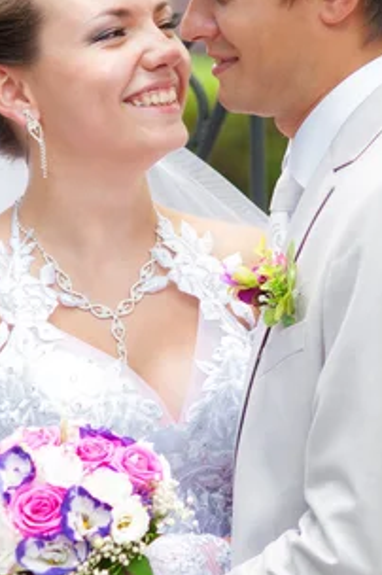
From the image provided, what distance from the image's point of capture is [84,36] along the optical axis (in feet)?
19.4

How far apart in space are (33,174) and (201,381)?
519mm

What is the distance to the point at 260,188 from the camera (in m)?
7.57

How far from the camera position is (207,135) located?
25.2 feet

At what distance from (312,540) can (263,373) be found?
431 millimetres

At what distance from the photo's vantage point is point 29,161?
618 centimetres

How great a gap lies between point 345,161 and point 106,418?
110cm

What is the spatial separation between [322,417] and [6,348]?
1.31 m

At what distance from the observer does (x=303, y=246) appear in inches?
188

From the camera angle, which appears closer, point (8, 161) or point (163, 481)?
point (163, 481)

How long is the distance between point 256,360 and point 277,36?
0.50m

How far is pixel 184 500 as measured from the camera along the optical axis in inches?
225

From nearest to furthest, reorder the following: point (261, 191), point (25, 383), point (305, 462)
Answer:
point (305, 462) < point (25, 383) < point (261, 191)

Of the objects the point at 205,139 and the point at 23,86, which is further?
the point at 205,139

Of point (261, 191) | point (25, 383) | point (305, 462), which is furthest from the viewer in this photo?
point (261, 191)

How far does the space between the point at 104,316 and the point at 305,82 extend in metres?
1.20

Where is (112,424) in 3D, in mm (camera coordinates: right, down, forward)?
(-133, 232, 5681)

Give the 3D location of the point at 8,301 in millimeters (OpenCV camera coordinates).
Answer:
(-316, 25, 5817)

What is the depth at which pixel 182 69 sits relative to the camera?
236 inches

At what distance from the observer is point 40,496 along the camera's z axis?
449 cm

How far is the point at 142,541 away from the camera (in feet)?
15.3

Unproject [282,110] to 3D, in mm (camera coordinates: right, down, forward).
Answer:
(134, -259, 4934)

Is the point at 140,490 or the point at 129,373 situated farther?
the point at 129,373
